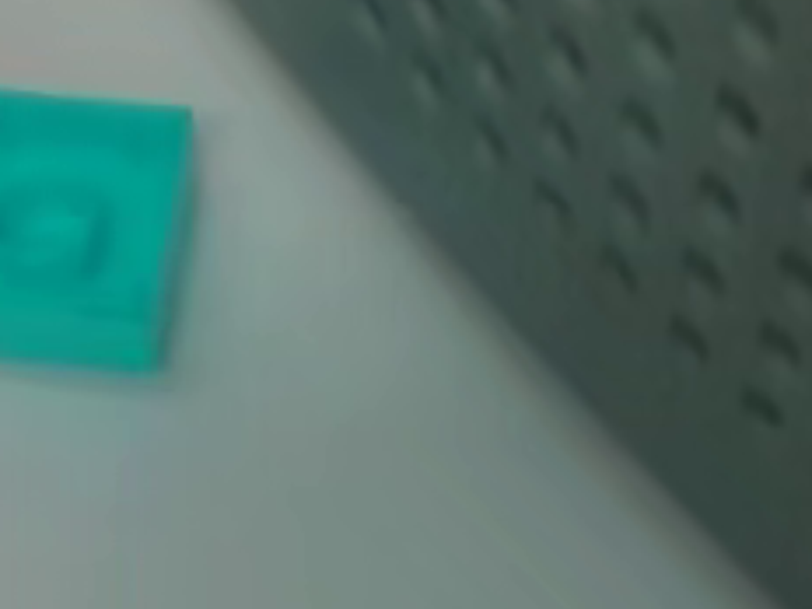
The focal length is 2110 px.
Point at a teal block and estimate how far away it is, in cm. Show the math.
Location: (36, 229)
Opposite edges: (21, 361), (49, 96)
Size in the image = √((49 - 21)² + (361 - 96)²) = 266 px
Real size ≈ 3.2 cm
Distance from the camera = focal length · real size / size in the image = 2110 · 3.2 / 266 = 25.4 cm
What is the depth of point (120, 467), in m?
0.239
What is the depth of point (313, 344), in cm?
24.7
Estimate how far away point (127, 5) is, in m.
0.270
